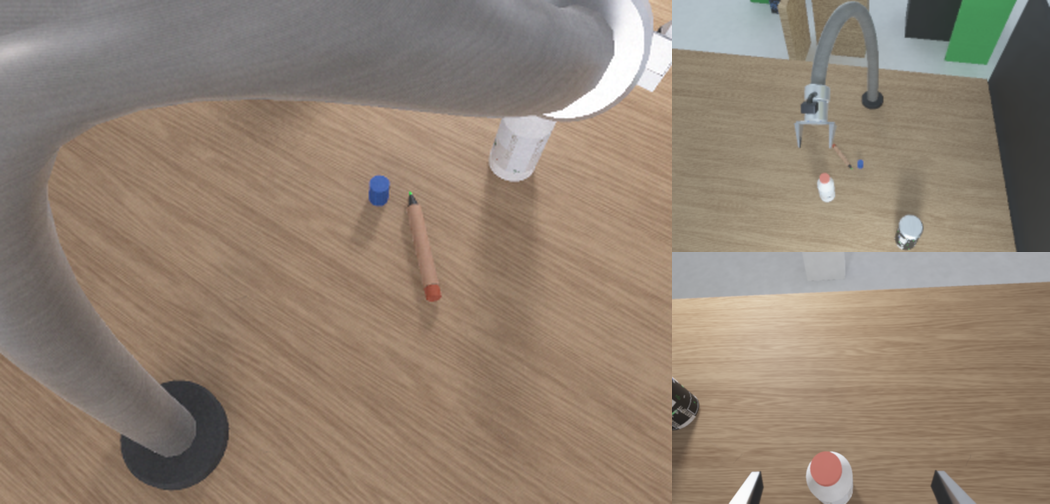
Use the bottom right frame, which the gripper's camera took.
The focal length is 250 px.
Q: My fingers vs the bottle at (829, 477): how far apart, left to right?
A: 0.9 centimeters to the left
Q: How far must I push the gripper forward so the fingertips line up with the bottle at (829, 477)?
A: roughly 7.6 centimeters
